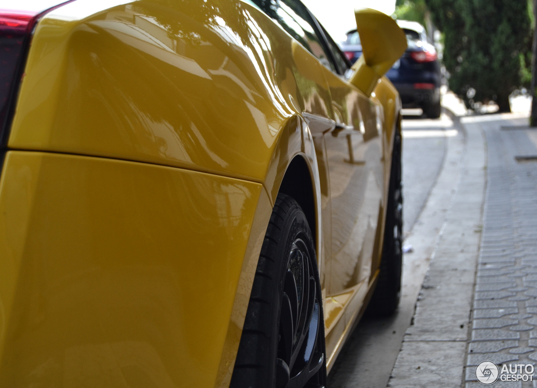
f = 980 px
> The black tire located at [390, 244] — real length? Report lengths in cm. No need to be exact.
65 cm.
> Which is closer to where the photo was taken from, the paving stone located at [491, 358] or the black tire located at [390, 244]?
The paving stone.
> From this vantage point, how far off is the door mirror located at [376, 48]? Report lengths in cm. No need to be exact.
298 cm.
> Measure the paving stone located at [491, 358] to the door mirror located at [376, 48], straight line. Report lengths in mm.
1012 mm.
